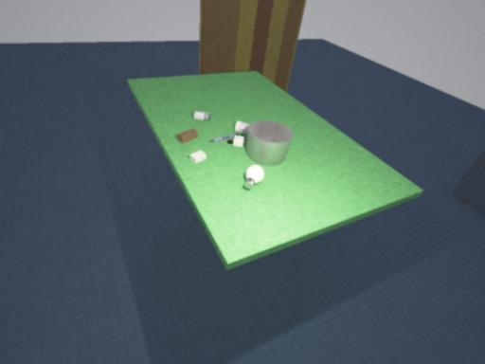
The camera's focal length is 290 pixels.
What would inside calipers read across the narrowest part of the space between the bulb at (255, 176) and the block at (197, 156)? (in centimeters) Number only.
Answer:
16
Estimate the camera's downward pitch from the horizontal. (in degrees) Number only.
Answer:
39
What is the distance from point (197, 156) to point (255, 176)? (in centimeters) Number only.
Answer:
22
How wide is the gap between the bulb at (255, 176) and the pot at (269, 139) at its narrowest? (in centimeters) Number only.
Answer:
7
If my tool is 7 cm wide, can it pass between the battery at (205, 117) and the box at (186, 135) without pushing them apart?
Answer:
yes
